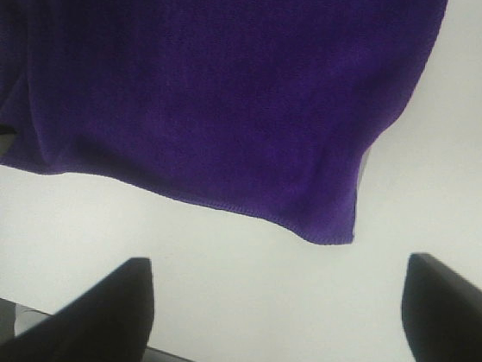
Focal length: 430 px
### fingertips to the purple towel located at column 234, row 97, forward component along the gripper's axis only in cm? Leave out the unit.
17

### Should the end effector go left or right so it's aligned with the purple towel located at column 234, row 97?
left

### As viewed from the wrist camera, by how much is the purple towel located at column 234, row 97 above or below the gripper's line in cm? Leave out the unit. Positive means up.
2

